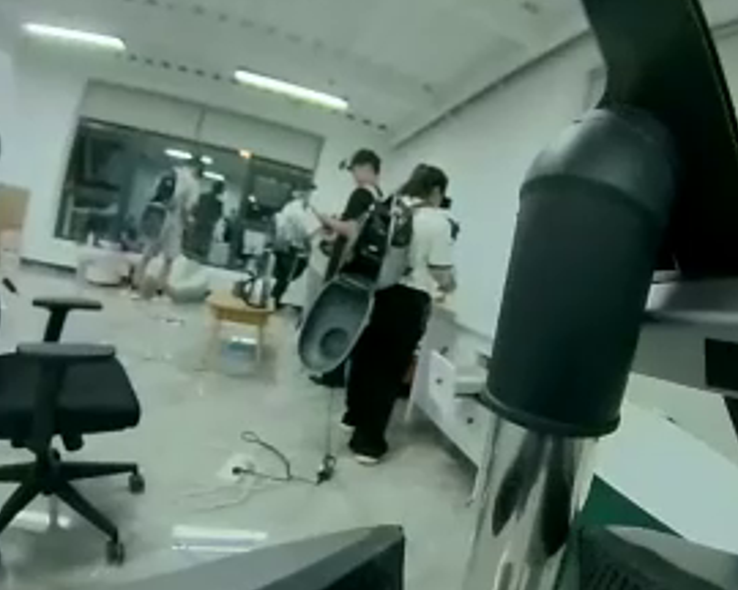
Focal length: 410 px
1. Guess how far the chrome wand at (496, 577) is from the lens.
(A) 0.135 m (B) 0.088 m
(B)
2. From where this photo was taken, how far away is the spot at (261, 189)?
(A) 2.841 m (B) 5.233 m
(B)
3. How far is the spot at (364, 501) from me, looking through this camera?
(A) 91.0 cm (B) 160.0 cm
(B)
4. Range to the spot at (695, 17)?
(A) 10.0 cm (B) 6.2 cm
(B)
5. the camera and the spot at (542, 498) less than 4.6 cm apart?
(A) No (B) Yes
(A)
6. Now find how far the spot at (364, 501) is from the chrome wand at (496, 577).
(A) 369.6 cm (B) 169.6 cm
(B)
